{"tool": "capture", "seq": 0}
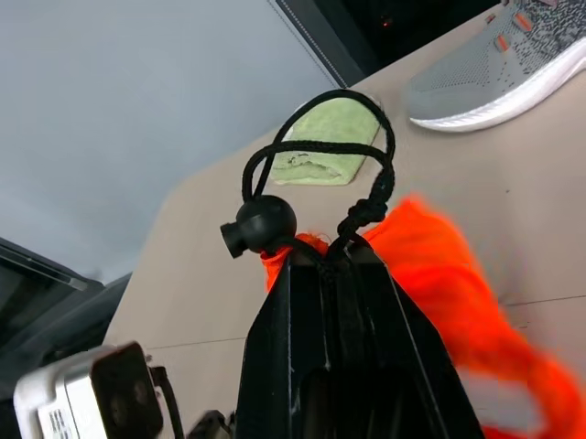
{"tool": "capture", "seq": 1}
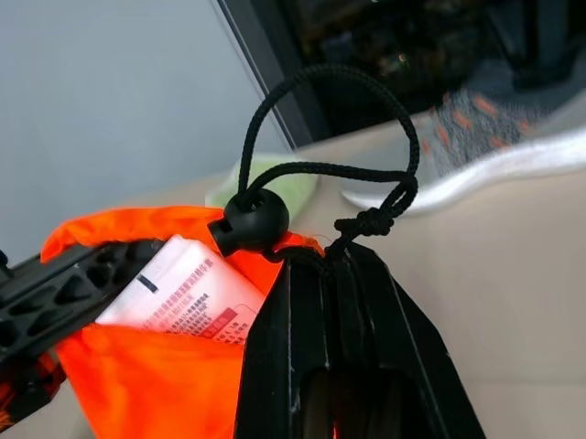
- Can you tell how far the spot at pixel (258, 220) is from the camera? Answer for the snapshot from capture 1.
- 9.8 cm.
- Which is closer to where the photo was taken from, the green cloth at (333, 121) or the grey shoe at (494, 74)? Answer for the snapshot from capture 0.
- The grey shoe.
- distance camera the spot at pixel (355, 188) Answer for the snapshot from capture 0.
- 43.3 cm.
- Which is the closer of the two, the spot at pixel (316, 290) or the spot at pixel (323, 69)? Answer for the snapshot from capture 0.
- The spot at pixel (316, 290).
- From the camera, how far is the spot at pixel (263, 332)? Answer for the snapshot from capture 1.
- 6.6 cm.
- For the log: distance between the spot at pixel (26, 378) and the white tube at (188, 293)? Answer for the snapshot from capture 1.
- 8.2 cm.
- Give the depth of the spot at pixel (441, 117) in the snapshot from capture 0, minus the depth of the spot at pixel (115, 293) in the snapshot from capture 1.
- 22.8 cm.
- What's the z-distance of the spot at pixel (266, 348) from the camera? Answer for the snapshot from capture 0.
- 6.3 cm.
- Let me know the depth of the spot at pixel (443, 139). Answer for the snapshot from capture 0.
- 38.3 cm.
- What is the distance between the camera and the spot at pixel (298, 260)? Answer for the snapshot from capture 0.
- 8.4 cm.
